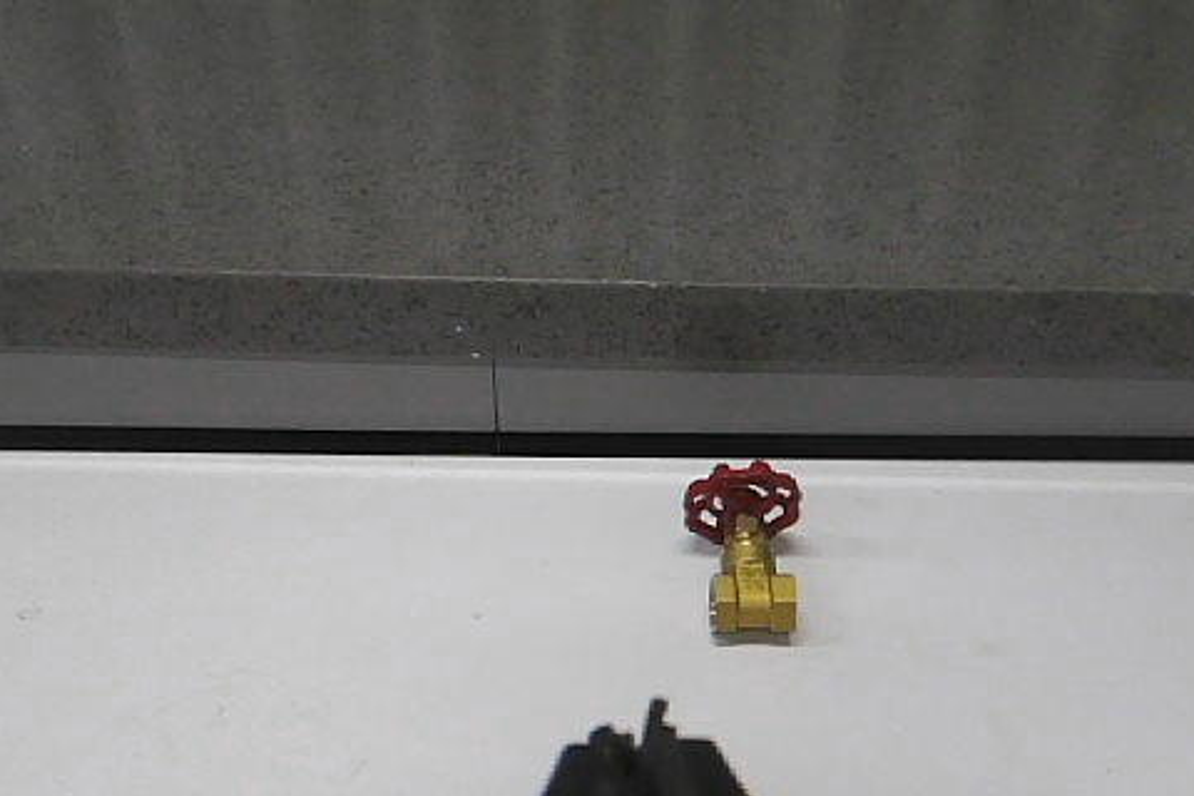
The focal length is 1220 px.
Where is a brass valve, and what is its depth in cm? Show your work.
Position in the image: (737, 508)
Edge pixels: (742, 468), (742, 630)
Apparent size = 630 − 468 = 162 px
Actual size ≈ 7.2 cm
Depth = focal length × actual size ÷ apparent size = 1220 × 7.2 ÷ 162 = 54.2 cm
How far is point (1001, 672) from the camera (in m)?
0.491
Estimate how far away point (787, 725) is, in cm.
46.7
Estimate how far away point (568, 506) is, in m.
0.572
